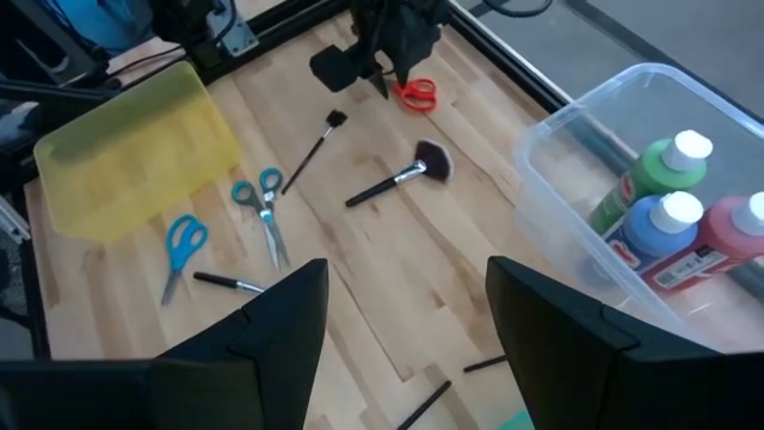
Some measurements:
If the image gets a direction arrow showing which way the blue paint bottle near (653, 232) must move to reach the gripper, does it point left or right?
Answer:
left
Does the green bottle near (666, 171) fall inside the left half of the frame?
Answer:
no
If objects were handed over in order from the top of the image to the bottom, which of the green bottle near (666, 171) or the pink-red bottle near (728, 244) would be handed over last?
Answer:
the pink-red bottle
